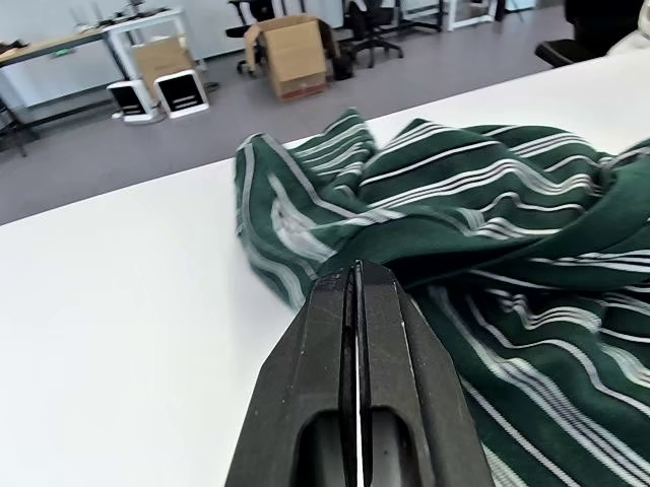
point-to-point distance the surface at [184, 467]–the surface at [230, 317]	94mm
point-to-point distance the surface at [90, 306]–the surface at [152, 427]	134mm
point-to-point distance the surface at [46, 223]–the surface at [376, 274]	419mm
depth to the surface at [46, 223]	339mm
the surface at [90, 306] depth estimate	249mm
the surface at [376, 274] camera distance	83mm
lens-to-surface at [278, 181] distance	225mm
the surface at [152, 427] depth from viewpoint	173mm
